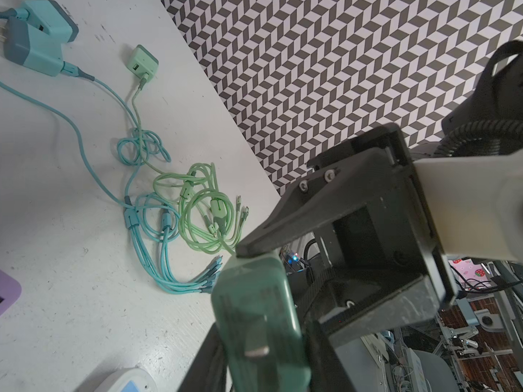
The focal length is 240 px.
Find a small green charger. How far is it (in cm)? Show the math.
Position in the image: (143, 62)
Endpoints: (135, 74), (151, 53)
Apparent size = √((151 - 135)² + (74 - 53)²) = 26 px
Actual size ≈ 4.8 cm
Distance from the camera = focal length × actual size / apparent size = 240 × 4.8 / 26 = 44.3 cm
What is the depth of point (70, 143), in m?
0.290
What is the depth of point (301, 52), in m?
0.637
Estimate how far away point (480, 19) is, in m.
0.518
